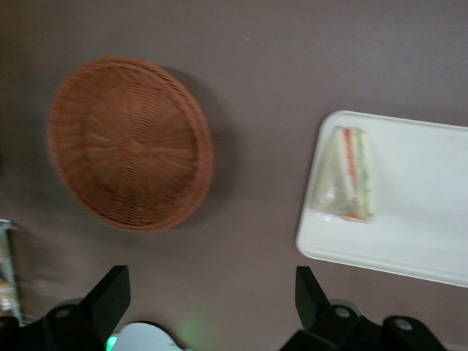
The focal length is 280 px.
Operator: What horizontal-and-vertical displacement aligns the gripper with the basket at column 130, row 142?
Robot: 17.4 cm to the left, then 5.9 cm up
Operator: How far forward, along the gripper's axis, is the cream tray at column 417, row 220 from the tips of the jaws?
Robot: 29.8 cm
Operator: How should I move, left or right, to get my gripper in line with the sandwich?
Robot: Right
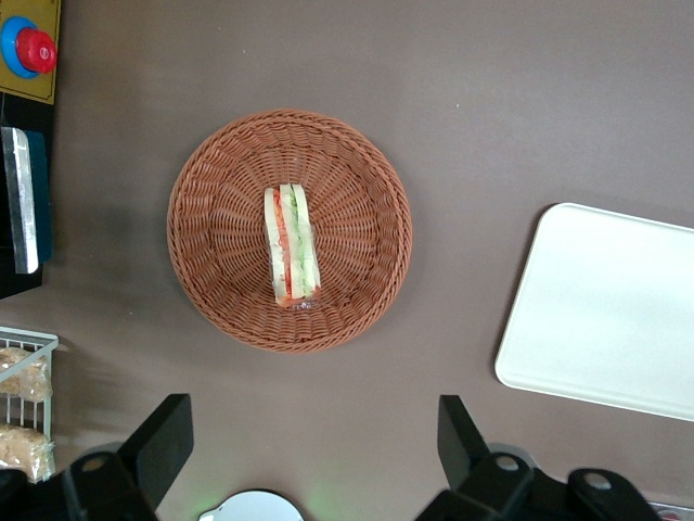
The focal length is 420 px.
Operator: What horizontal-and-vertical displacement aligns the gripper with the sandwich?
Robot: 5.1 cm to the left, then 0.9 cm up
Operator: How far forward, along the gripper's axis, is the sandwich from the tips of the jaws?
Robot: 30.4 cm
